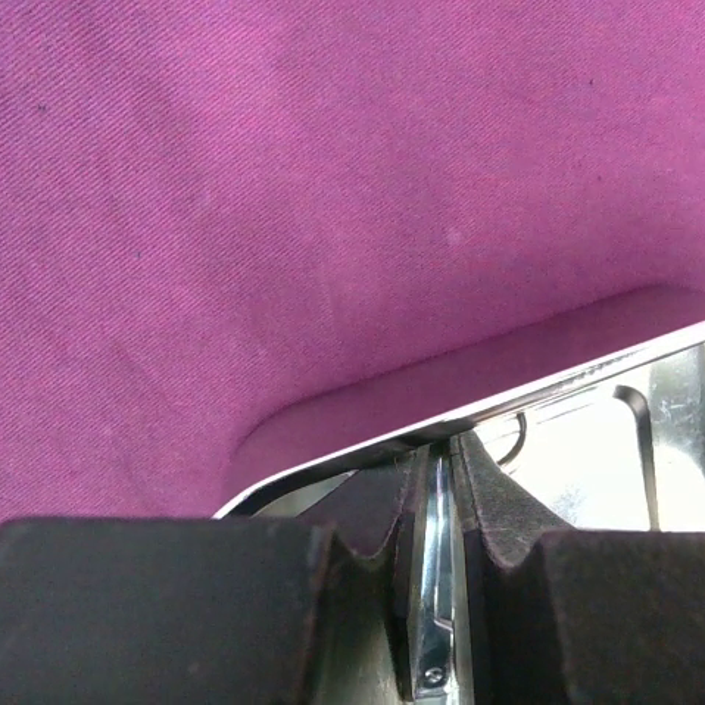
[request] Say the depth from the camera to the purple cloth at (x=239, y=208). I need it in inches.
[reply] Approximately 4.8 inches
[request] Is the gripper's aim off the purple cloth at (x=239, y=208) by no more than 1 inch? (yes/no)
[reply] No
